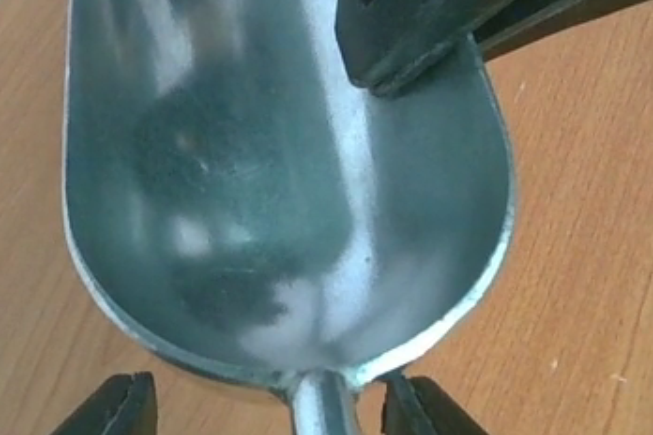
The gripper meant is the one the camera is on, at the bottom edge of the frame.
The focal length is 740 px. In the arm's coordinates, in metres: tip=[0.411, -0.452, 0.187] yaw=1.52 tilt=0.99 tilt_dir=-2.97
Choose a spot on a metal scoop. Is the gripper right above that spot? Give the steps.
Metal scoop: at (288, 229)
Where the gripper would land: (272, 422)
Gap right in the image ≈ -0.004 m
Gap up in the image ≈ 0.037 m
Image right, in the arm's axes = (cos(yaw), sin(yaw)) = (cos(1.52), sin(1.52)) = (0.051, 0.999)
Image up, in the arm's axes = (-sin(yaw), cos(yaw)) = (-0.999, 0.051)
Move = gap right × image right + gap up × image up = -0.004 × (0.051, 0.999) + 0.037 × (-0.999, 0.051) = (-0.037, -0.002) m
Goal = tip + move = (0.411, -0.452) + (-0.037, -0.002) = (0.374, -0.454) m
Distance to move = √((-0.037)² + (-0.002)²) = 0.037 m
Lined up (within 0.02 m)? 0.037 ≥ 0.02, so no
